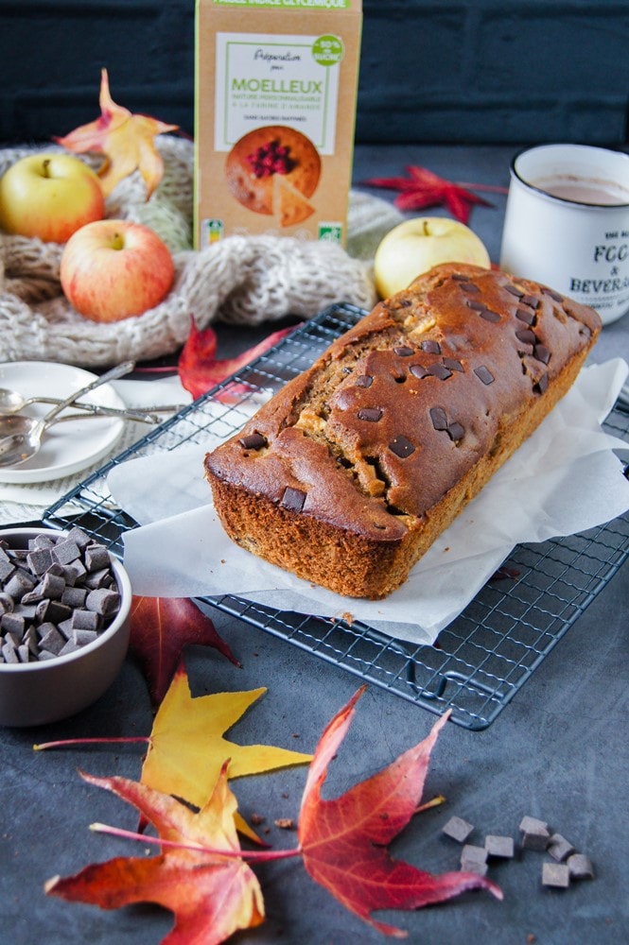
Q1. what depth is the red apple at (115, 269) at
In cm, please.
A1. 102.8 centimetres.

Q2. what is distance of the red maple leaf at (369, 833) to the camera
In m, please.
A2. 0.717 metres.

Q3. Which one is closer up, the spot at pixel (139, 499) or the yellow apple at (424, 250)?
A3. The spot at pixel (139, 499).

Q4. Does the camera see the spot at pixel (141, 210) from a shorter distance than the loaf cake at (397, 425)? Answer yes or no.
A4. No.

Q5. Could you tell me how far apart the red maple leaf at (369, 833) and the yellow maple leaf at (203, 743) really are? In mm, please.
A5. 97 millimetres.

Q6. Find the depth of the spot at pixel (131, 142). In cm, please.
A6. 115.7 centimetres.

